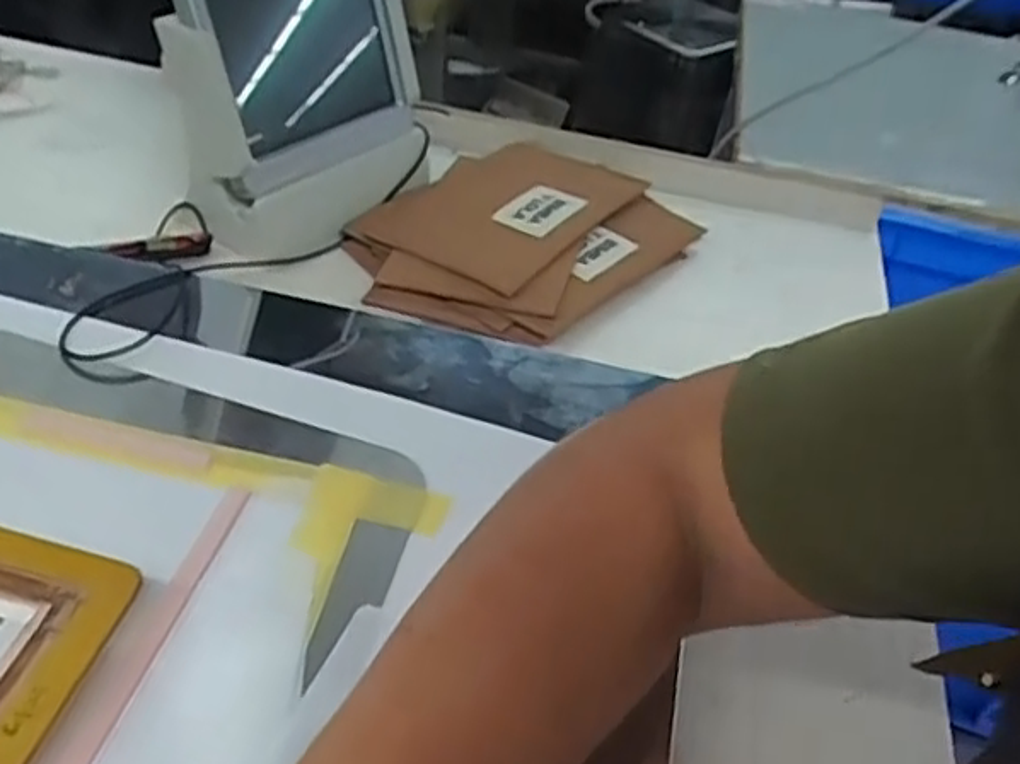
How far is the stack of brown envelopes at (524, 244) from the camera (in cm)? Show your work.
Opposite edges: (346, 249), (702, 228)
Physical size ~ 23.3 cm
Size in the image = sqrt((702 - 346)**2 + (249 - 228)**2) = 357 px
Focal length ~ 970 px
Depth = focal length * physical size / size in the image = 970 * 23.3 / 357 = 63.3 cm
